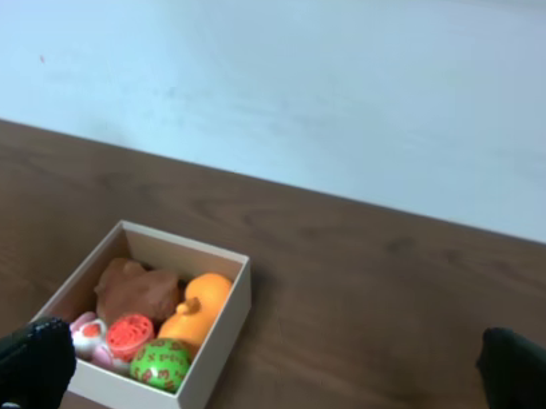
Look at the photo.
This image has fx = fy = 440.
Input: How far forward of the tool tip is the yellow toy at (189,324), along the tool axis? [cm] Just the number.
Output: 31.6
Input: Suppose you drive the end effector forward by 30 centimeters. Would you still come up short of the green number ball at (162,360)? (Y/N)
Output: N.
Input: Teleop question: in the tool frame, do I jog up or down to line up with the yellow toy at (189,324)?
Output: down
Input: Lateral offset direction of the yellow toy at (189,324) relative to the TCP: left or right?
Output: left
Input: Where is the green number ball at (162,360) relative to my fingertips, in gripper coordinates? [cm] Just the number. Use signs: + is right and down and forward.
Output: -11.3, 25.8, 25.5
